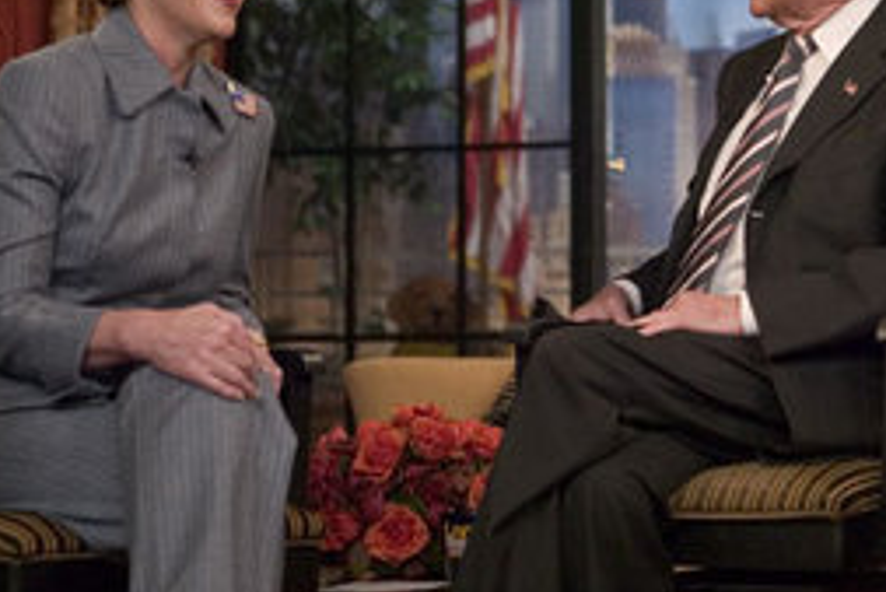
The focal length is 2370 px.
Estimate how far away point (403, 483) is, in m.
3.471
